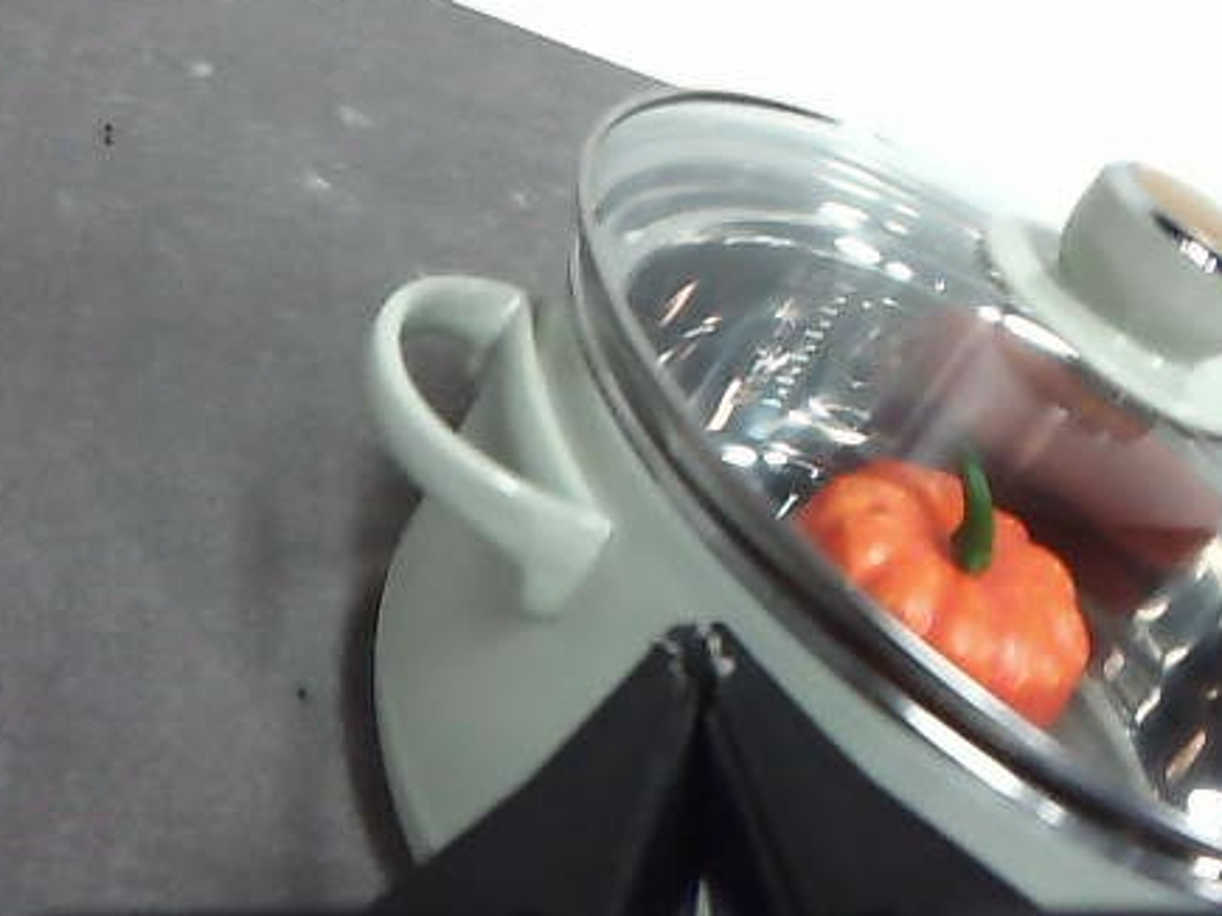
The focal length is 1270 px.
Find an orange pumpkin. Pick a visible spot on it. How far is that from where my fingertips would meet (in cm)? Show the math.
Where the fingertips would meet: pixel (697, 666), depth ~ 13.3 cm
Orange pumpkin: pixel (993, 597), depth ~ 29.7 cm
Ahead = object depth - fingertip depth = 29.7 - 13.3 = 16.4 cm
Right of the fingertips ~ 6.9 cm
Down from the fingertips ~ 1.7 cm
Straight-line distance = sqrt(ahead**2 + right**2 + down**2) = sqrt(16.4**2 + 6.9**2 + 1.7**2) = 17.9 cm
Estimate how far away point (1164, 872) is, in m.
0.199
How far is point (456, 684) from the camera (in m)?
0.259
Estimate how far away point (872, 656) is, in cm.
19.8
